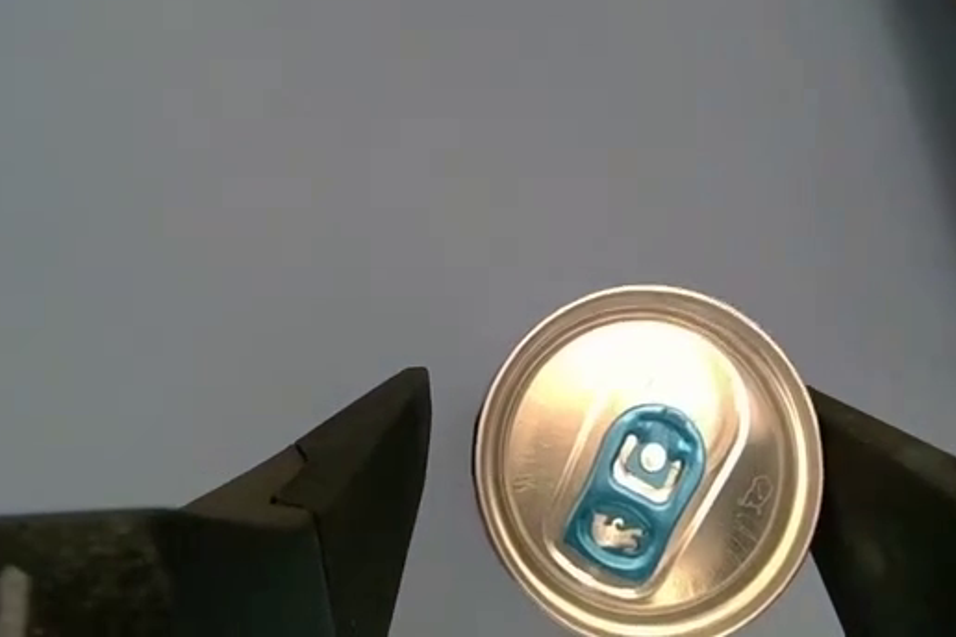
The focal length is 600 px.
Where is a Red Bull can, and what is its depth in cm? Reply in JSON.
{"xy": [649, 473], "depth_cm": 8.5}
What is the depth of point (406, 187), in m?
0.23
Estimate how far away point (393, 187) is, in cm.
22.9
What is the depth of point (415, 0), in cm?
24.9
